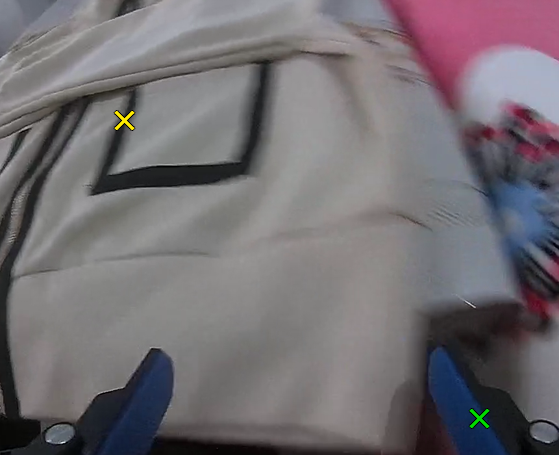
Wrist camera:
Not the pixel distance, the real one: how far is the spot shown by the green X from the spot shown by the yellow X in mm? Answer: 299
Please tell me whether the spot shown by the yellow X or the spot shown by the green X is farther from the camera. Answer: spot shown by the yellow X
